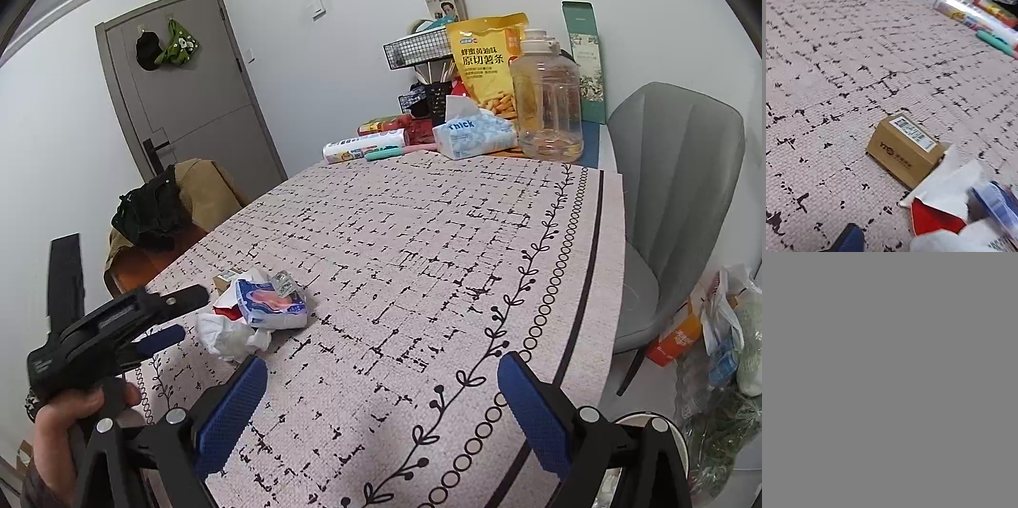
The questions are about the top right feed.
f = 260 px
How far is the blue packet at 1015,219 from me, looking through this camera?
The depth is 13.1 centimetres.
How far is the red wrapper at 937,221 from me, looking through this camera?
The depth is 14.5 centimetres.
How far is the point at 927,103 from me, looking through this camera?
The depth is 26.0 centimetres.
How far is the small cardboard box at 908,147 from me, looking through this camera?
The depth is 16.5 centimetres.
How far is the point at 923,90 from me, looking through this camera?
The depth is 27.4 centimetres.
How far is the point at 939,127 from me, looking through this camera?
The depth is 23.9 centimetres.
